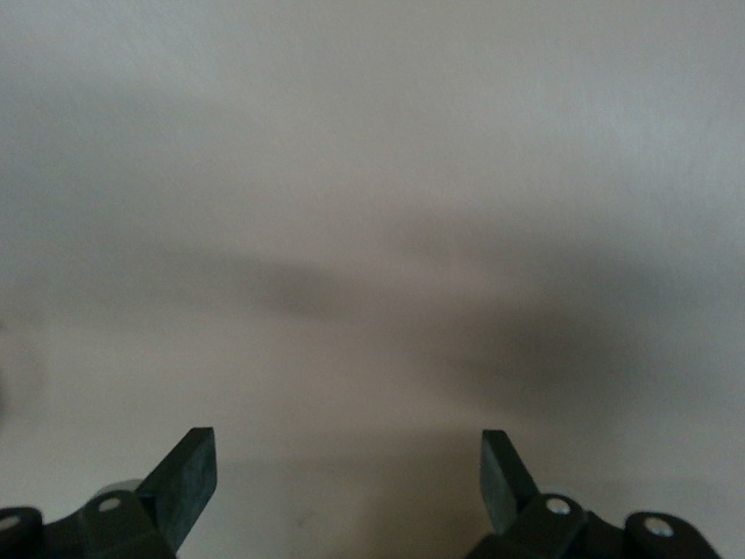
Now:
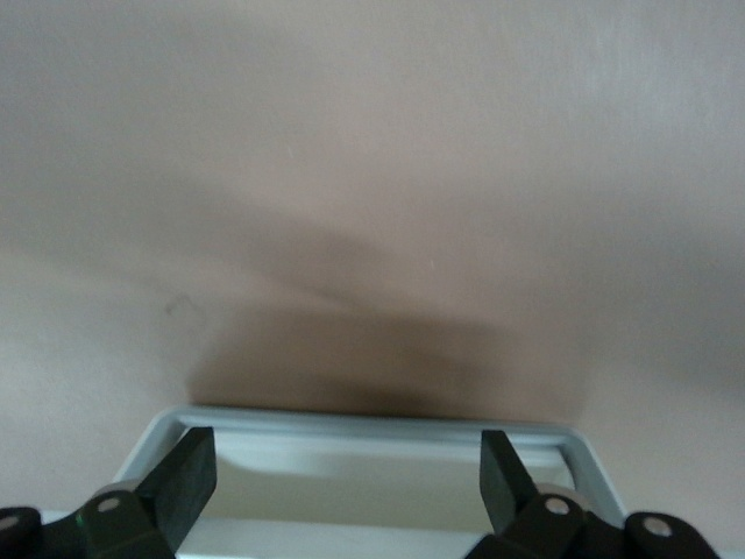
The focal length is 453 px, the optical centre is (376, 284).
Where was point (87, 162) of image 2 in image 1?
[248, 433]
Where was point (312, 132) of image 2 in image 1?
[412, 401]
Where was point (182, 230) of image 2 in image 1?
[315, 469]
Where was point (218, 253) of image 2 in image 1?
[342, 482]
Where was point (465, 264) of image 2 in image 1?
hidden
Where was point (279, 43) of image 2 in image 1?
[390, 353]
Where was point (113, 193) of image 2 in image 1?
[265, 451]
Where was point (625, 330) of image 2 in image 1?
[648, 501]
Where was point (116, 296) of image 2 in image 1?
[260, 519]
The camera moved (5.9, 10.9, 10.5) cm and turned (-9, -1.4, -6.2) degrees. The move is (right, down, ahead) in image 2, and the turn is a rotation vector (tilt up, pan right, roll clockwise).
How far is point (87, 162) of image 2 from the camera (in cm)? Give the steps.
Match in image 1: (248, 433)
Lens distortion: small
Without the rotation = (248, 433) rotated by (9, 1.4, 6.2) degrees = (253, 344)
Shift in y = 344 - 162 = 182 px
Pixels from centre = 344 - 284 = 60 px
Depth = (focal length × move down - pixels from centre × move ahead) / shift = (453 × 10.9 - 60 × 10.5) / 182 = (4937.7 - 630) / 182 = 4307.7 / 182 = 23.7 cm
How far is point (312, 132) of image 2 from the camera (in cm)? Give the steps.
Match in image 1: (412, 401)
Lens distortion: small
Without the rotation = (412, 401) rotated by (9, 1.4, 6.2) degrees = (413, 331)
Shift in y = 331 - 132 = 199 px
Pixels from centre = 331 - 284 = 47 px
Depth = (focal length × move down - pixels from centre × move ahead) / shift = (453 × 10.9 - 47 × 10.5) / 199 = (4937.7 - 493.5) / 199 = 4444.2 / 199 = 22.3 cm
